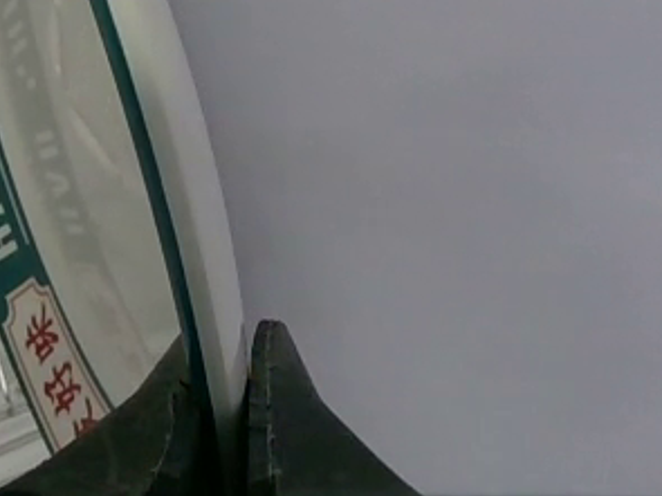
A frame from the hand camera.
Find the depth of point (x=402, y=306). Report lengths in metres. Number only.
0.43
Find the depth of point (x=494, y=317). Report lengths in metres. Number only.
0.40
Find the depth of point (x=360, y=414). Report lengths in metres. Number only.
0.48
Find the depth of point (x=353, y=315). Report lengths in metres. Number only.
0.46
